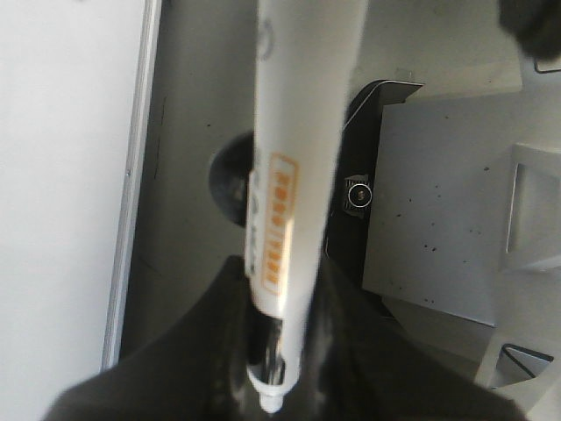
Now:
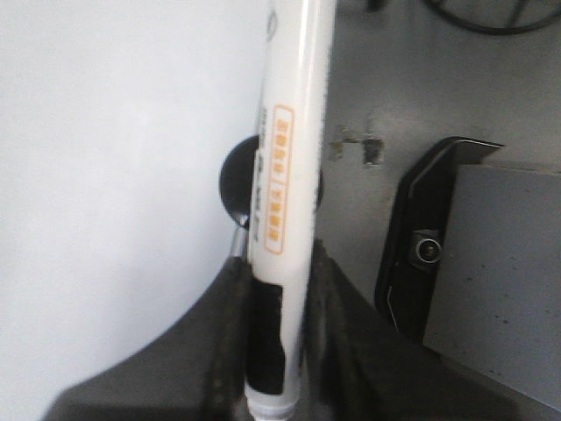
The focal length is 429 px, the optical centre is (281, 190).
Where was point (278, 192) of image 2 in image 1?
moved
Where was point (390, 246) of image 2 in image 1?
hidden
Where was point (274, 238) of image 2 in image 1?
moved
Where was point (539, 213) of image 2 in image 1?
[459, 137]
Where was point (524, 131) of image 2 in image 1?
[446, 70]
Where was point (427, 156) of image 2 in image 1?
[354, 102]
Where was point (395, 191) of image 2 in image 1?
hidden
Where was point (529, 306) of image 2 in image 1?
[454, 230]
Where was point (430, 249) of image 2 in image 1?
[361, 193]
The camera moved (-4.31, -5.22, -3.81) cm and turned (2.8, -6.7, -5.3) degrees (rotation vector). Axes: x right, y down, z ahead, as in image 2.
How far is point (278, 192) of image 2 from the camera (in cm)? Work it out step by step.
In image 1: it moved, so can't triangulate
Depth ≈ 10.1 cm
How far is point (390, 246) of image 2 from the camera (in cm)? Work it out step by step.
In image 1: hidden, so can't triangulate
Depth ≈ 99.7 cm
